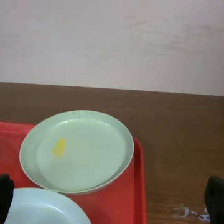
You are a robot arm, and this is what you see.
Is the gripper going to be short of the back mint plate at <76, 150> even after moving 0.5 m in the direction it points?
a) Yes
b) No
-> b
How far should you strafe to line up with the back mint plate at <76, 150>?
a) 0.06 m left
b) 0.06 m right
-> a
